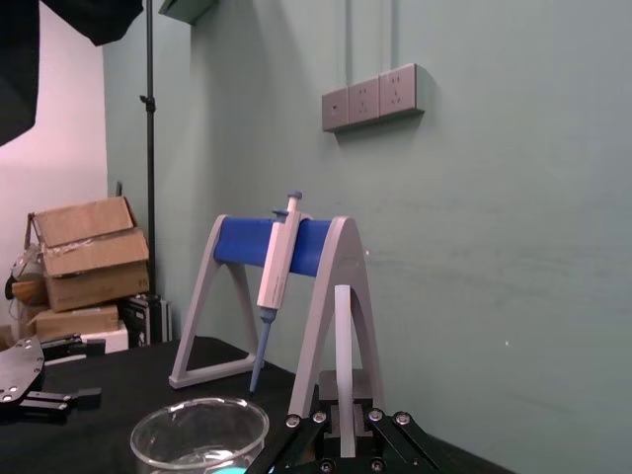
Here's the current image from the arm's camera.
> How far away does pixel column 199, row 186 sit from the point where this was shot?
[1] 0.77 metres
[2] 1.52 metres
2
> Depth-wise, which is further back, pixel column 163, row 404 or pixel column 165, row 80?
[1] pixel column 165, row 80
[2] pixel column 163, row 404
1
> Tell me the distance from the viewpoint to pixel column 587, row 115.
[1] 0.21 metres
[2] 0.58 metres
[3] 0.13 metres
[4] 0.35 metres
2
> Find out if pixel column 199, row 129 is farther than 1 metre from the camera
[1] No
[2] Yes
2
> Which of pixel column 26, row 167 and pixel column 370, row 447 is at the front, depth-wise?
[1] pixel column 370, row 447
[2] pixel column 26, row 167
1
